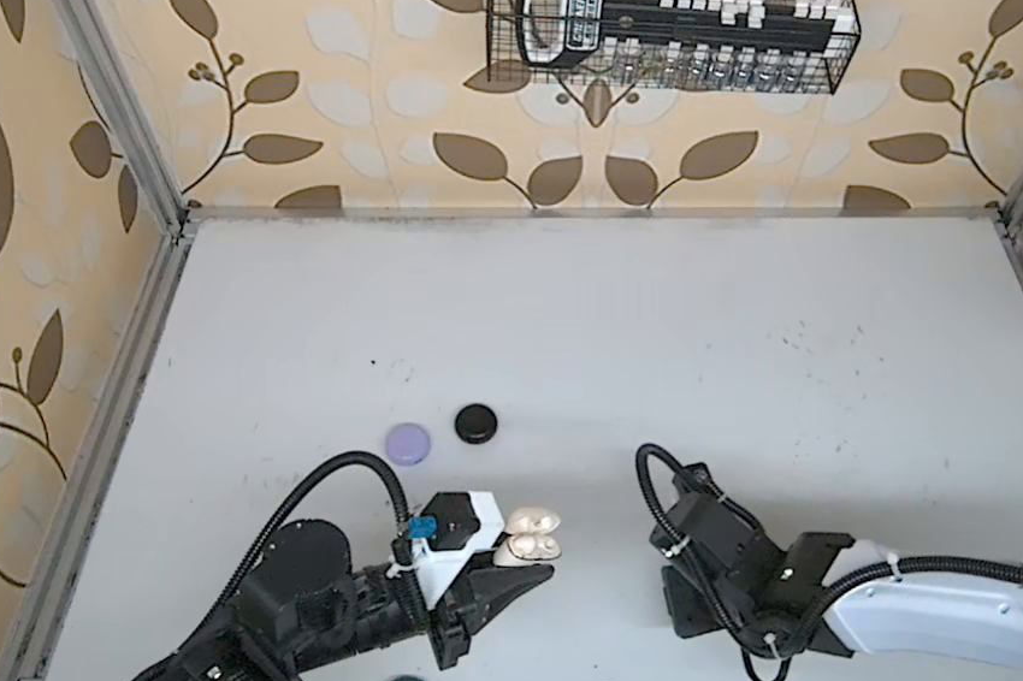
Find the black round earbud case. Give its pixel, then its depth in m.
(474, 424), 1.003 m
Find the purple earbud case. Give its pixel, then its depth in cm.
(408, 444), 99.1 cm
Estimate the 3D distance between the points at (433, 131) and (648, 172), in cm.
29.6
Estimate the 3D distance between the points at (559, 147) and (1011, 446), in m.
0.655
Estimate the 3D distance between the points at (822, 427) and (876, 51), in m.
0.455
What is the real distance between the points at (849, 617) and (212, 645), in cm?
43.1
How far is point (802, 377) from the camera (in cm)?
106.0
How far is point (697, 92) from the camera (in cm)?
113.5
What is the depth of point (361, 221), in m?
1.223
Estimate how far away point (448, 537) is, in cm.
66.4
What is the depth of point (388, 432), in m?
1.000
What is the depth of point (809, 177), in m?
1.213
